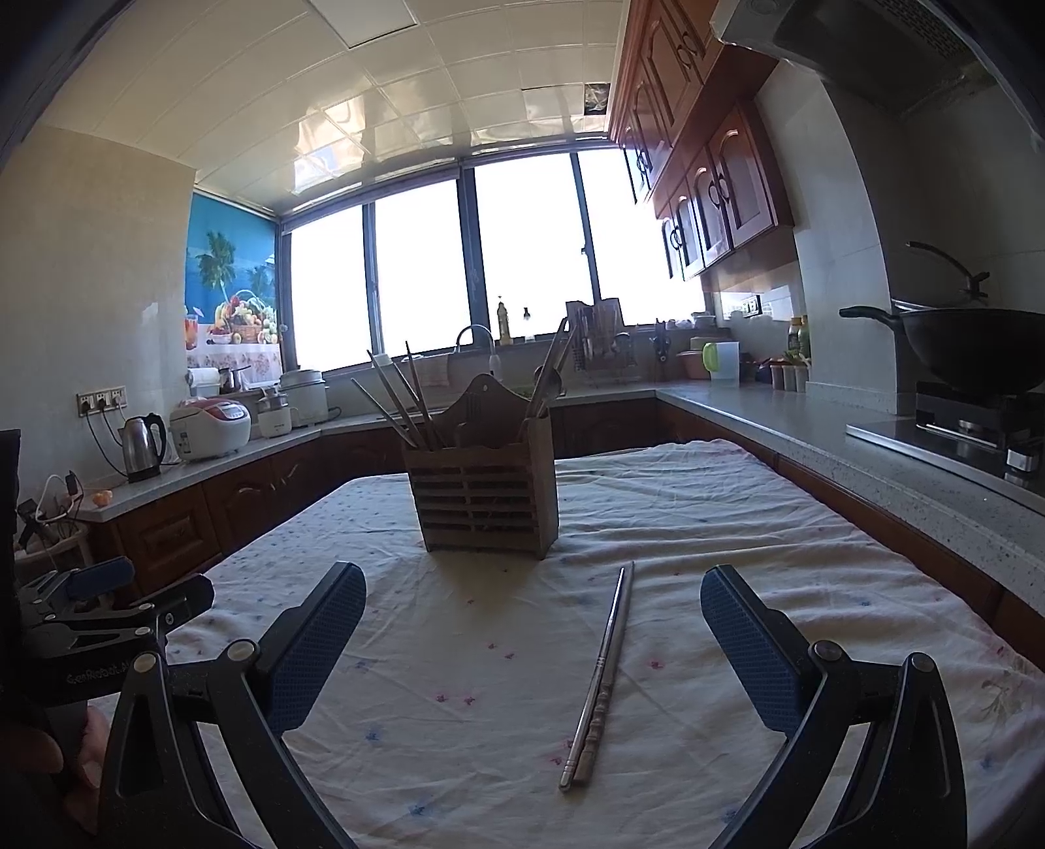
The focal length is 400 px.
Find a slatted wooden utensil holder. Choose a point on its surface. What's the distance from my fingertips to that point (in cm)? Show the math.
Where the fingertips would meet: at (534, 559), depth ≈ 12.9 cm
Slatted wooden utensil holder: at (477, 496), depth ≈ 40.2 cm
Forward = object depth − fingertip depth = 40.2 − 12.9 = 27.3 cm
Right of the fingertips ≈ -5.5 cm
Down from the fingertips ≈ 1.2 cm
Straight-line distance = √(forward² + right² + down²) = √(27.3² + (-5.5)² + 1.2²) = 27.9 cm
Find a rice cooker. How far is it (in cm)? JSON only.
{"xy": [204, 426], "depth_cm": 106.9}
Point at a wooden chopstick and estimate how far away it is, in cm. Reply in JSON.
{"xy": [626, 576], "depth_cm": 33.4}
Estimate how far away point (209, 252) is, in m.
1.490
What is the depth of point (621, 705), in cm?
19.0
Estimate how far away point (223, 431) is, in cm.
112.0
